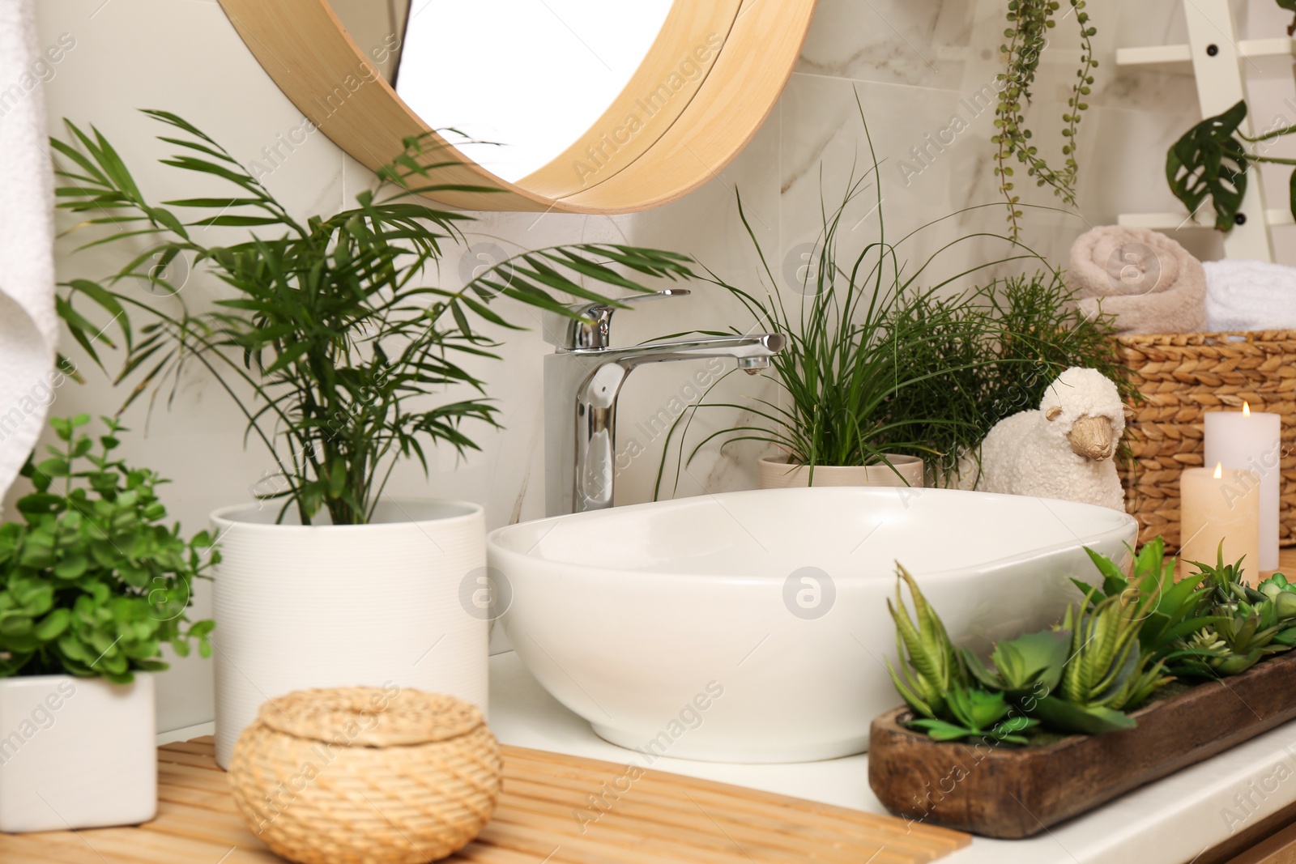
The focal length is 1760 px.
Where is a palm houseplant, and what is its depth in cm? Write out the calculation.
Pixel: (328, 407)
Edge pixels: (178, 117), (406, 682)
Apparent size = sqrt((406 - 178)**2 + (682 - 117)**2) = 609 px
Actual size ~ 36.4 cm
Distance = focal length * actual size / apparent size = 1760 * 36.4 / 609 = 105.2 cm
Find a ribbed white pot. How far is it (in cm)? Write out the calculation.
Pixel: (347, 605)
Edge pixels: (211, 636), (481, 579)
Apparent size = sqrt((481 - 211)**2 + (636 - 579)**2) = 276 px
Actual size ~ 15.8 cm
Distance = focal length * actual size / apparent size = 1760 * 15.8 / 276 = 100.8 cm
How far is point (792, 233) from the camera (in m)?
1.563
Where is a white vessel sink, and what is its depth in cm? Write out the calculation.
Pixel: (757, 617)
Edge pixels: (513, 643), (1125, 555)
Apparent size = sqrt((1125 - 513)**2 + (643 - 555)**2) = 618 px
Actual size ~ 37.1 cm
Distance = focal length * actual size / apparent size = 1760 * 37.1 / 618 = 105.7 cm
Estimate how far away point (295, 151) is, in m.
1.190
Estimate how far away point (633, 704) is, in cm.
105.2
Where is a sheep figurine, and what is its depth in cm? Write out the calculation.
Pixel: (1056, 444)
Edge pixels: (962, 487), (1124, 412)
Apparent size = sqrt((1124 - 962)**2 + (487 - 412)**2) = 179 px
Actual size ~ 14.7 cm
Distance = focal length * actual size / apparent size = 1760 * 14.7 / 179 = 144.5 cm
